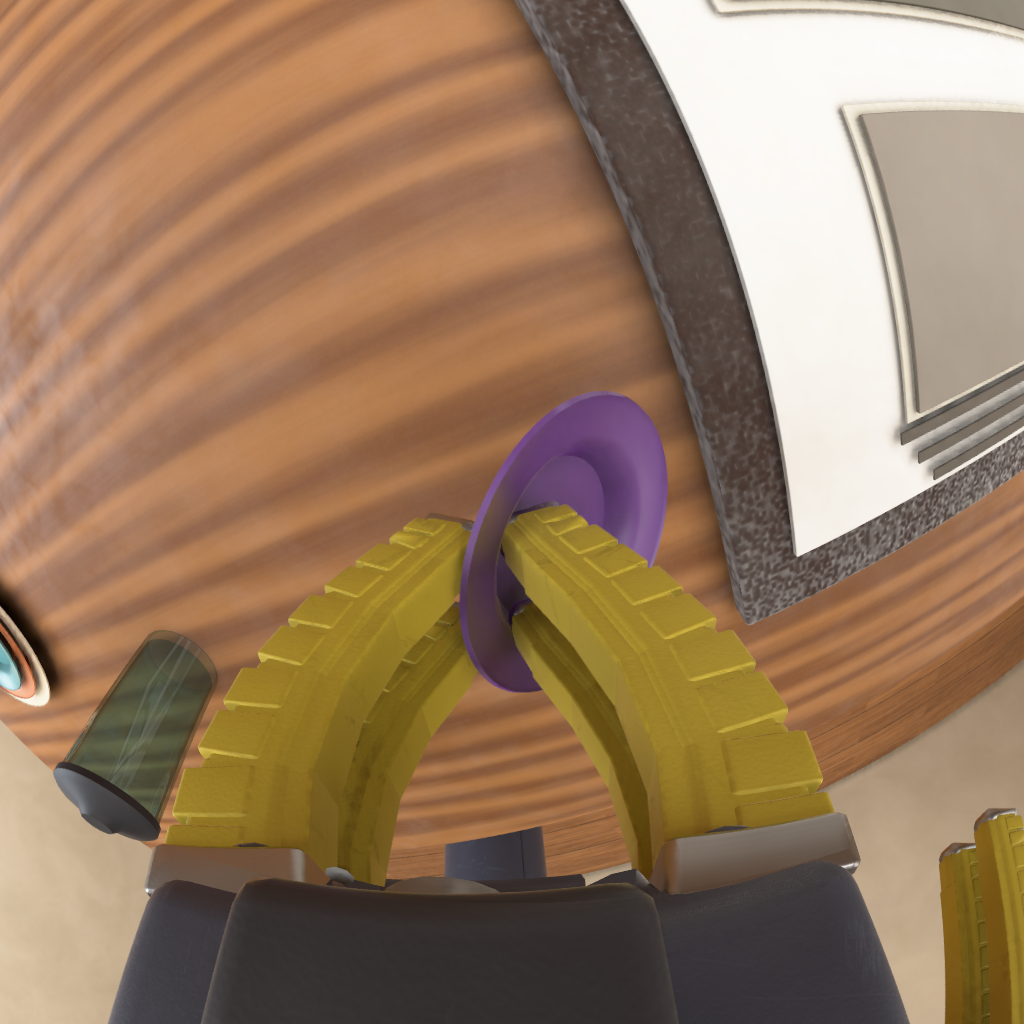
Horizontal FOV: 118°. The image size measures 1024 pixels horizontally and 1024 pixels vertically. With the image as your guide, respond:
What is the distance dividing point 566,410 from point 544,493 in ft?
0.10

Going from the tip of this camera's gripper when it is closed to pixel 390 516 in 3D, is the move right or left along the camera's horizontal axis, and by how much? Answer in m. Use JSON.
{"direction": "left", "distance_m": 0.060}

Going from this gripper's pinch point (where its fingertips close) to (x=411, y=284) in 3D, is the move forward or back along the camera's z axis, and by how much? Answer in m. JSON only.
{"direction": "forward", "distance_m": 0.060}

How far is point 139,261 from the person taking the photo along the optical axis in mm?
183

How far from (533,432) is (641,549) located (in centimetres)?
8.5

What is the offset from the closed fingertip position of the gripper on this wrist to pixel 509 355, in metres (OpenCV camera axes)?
(0.003, -0.093, 0.079)

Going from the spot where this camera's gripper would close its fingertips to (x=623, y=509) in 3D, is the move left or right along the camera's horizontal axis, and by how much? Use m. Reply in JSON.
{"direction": "right", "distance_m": 0.045}

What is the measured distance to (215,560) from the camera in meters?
0.27

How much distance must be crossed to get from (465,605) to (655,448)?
9.1 cm

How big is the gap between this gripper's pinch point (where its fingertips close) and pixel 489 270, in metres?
0.14

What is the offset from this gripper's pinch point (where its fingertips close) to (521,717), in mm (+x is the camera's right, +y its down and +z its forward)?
(11, 129, 196)

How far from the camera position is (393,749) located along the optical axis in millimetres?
102

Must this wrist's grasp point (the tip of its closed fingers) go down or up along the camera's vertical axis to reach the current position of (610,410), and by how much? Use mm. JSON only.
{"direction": "up", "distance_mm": 51}

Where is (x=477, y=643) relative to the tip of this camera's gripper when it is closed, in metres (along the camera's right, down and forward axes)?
(-0.005, 0.015, -0.014)

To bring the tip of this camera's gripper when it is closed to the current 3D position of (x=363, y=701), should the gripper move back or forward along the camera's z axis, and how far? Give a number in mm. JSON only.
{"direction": "back", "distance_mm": 57}

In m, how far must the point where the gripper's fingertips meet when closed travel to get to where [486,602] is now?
0.01

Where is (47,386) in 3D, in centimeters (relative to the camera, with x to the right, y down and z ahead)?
(-28.6, -7.7, 20.5)

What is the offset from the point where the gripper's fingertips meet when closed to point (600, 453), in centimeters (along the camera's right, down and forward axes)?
(3.3, -3.9, 1.4)

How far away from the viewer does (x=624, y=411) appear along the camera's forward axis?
5.91 inches

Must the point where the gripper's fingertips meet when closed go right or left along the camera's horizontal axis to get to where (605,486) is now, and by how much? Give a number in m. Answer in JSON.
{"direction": "right", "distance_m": 0.037}
